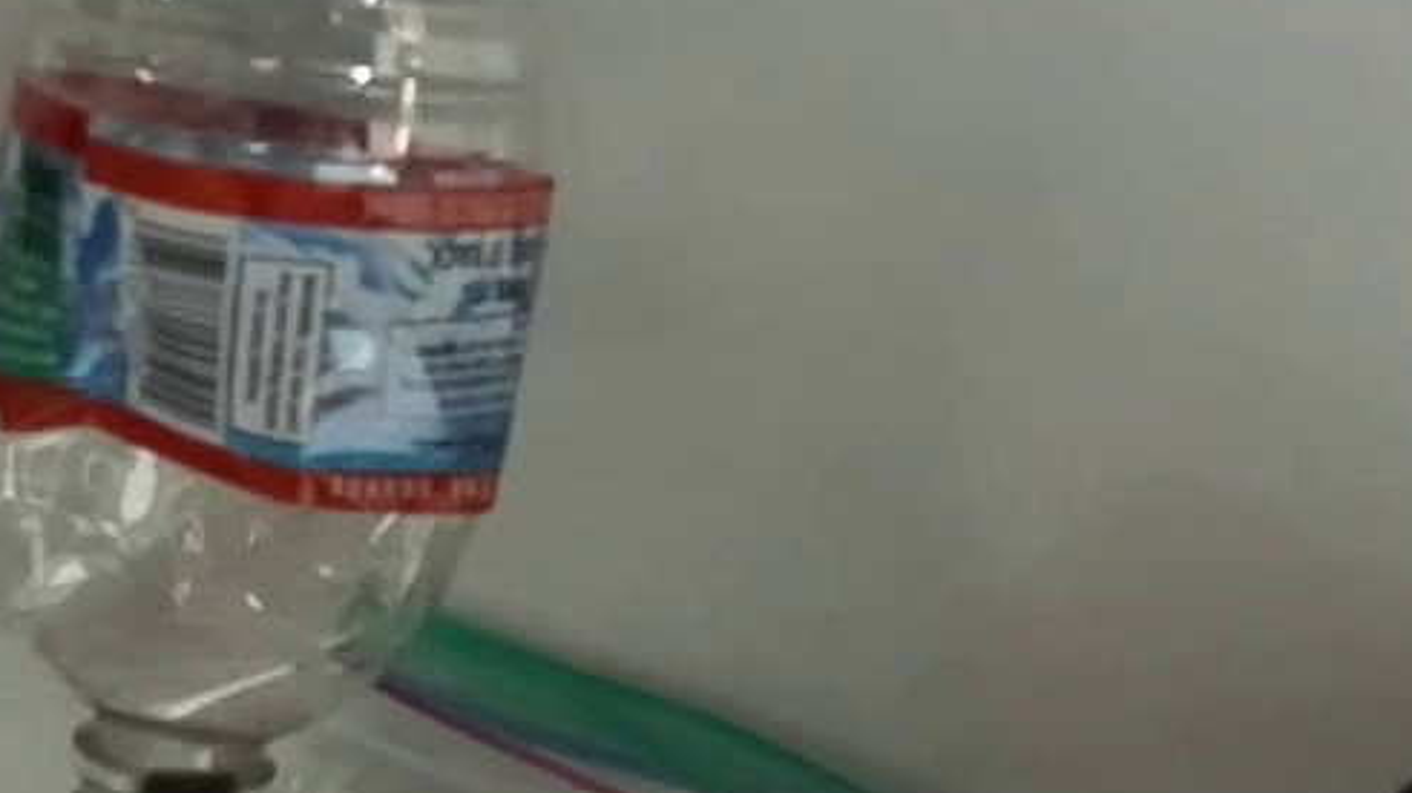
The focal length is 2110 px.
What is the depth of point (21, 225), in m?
0.260
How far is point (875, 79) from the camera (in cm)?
30.1
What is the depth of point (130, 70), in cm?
29.2
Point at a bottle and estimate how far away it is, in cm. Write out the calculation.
Position in the image: (254, 280)
Edges: (1, 150), (540, 255)
Size in the image = sqrt((540 - 1)**2 + (255 - 150)**2) = 549 px
Actual size ~ 6.8 cm
Depth = focal length * actual size / size in the image = 2110 * 6.8 / 549 = 26.1 cm
